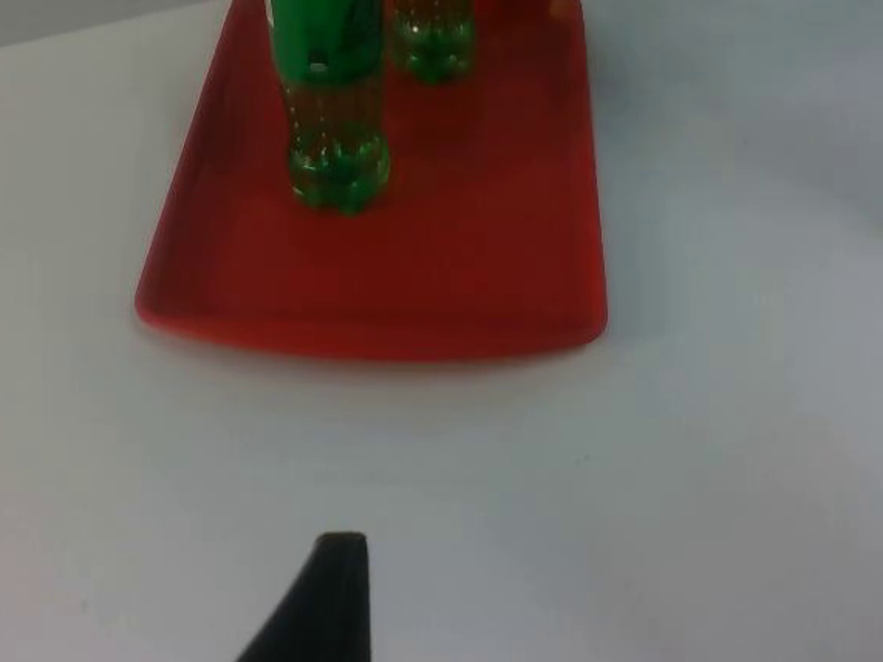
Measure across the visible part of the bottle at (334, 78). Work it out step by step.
Real span ≈ 5.3 cm
Opposite edges: (282, 81), (381, 77)
Apparent span = √((381 − 282)² + (81 − 77)²) = 99 px
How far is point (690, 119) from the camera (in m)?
0.629
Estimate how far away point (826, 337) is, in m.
0.509
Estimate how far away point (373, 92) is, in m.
0.522
